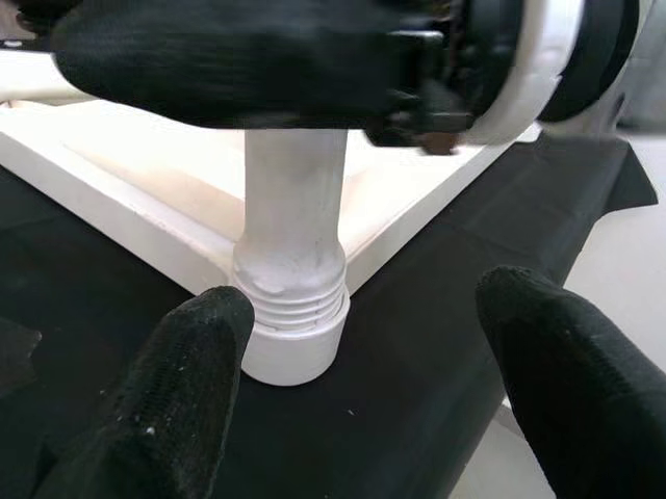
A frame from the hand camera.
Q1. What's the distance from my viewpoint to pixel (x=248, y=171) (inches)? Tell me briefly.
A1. Pixel (x=248, y=171) lies at roughly 5.9 inches from the camera.

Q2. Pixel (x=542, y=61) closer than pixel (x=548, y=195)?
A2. Yes.

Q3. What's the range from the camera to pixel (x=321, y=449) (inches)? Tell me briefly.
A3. The camera sees pixel (x=321, y=449) at a depth of 7.5 inches.

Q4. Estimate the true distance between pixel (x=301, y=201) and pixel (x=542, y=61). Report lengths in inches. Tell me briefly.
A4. The distance of pixel (x=301, y=201) from pixel (x=542, y=61) is about 3.3 inches.

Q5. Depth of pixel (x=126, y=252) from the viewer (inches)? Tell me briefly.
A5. The estimated depth of pixel (x=126, y=252) from the camera is 10.2 inches.

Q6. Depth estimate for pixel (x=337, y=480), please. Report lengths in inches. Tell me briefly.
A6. In camera coordinates, pixel (x=337, y=480) has a depth of 7.2 inches.

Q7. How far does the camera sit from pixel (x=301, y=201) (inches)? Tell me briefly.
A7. The distance from the camera to pixel (x=301, y=201) is 5.8 inches.

